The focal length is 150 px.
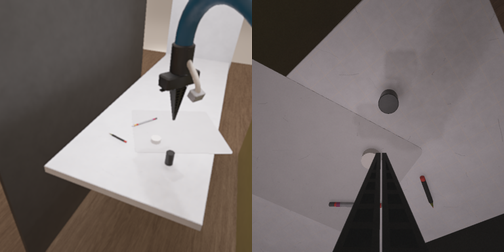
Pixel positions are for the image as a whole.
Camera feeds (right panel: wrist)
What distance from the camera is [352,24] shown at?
22.8cm

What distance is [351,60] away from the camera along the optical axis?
246 millimetres

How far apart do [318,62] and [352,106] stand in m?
0.089

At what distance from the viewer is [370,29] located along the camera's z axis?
0.228 m

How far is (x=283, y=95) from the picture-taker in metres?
0.276

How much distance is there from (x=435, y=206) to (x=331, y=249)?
1.074 ft

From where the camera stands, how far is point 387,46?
0.234 meters

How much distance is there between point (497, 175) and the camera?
301mm

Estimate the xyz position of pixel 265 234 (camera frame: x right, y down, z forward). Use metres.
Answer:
(-0.317, 0.307, 0.432)

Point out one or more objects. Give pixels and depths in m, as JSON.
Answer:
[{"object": "cap", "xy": [368, 157], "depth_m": 0.289}, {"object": "pen", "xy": [427, 190], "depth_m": 0.316}, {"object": "cylinder", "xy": [388, 101], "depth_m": 0.217}]

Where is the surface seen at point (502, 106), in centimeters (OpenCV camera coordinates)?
(21.0, -3.2, 25.2)

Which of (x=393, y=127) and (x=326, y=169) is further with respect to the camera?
(x=326, y=169)

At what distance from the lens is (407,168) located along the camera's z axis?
311 mm

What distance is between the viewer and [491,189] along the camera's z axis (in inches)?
12.36

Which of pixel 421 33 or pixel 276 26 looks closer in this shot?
pixel 421 33

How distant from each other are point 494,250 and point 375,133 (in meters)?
0.551

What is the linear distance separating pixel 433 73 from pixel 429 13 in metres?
0.082

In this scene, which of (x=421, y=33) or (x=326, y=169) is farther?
(x=326, y=169)
